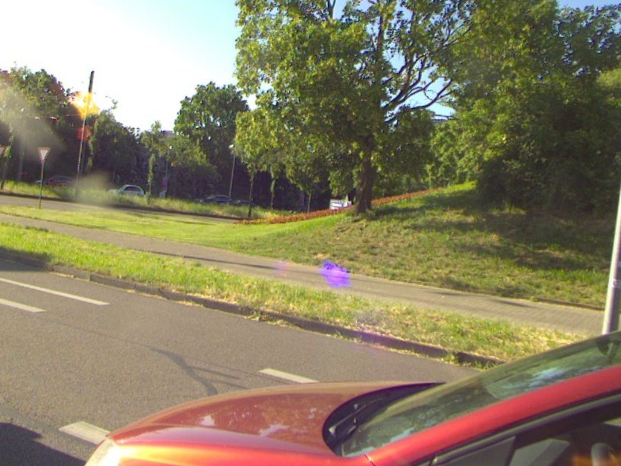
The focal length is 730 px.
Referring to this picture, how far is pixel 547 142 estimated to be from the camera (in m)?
21.2

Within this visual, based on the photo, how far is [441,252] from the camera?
66.6 ft

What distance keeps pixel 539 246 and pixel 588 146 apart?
419 centimetres

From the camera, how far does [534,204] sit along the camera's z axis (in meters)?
21.8

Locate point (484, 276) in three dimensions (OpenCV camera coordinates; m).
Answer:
(3.96, 0.96, 18.23)

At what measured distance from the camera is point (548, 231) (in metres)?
20.8

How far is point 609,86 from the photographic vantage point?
24.4 m

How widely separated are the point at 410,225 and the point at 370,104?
4.43 metres

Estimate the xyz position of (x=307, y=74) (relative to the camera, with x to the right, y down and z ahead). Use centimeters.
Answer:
(-12, -412, 2001)

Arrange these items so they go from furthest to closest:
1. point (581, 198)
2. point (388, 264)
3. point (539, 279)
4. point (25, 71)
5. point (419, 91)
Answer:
point (25, 71)
point (419, 91)
point (581, 198)
point (388, 264)
point (539, 279)

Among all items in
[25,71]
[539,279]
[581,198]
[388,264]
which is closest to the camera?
[539,279]

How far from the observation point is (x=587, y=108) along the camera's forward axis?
21.4m

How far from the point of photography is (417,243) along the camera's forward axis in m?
21.4

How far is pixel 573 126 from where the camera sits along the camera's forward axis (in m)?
21.9

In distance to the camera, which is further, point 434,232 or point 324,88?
point 434,232

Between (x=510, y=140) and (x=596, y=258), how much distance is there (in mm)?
5800

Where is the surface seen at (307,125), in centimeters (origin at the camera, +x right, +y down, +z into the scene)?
(-14, -318, 2278)

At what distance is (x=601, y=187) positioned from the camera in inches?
833

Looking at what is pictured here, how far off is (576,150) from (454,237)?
3983 millimetres

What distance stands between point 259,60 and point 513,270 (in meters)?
8.92

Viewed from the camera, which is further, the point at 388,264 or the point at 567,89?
the point at 567,89

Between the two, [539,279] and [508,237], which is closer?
[539,279]

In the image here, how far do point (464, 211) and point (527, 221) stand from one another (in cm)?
218
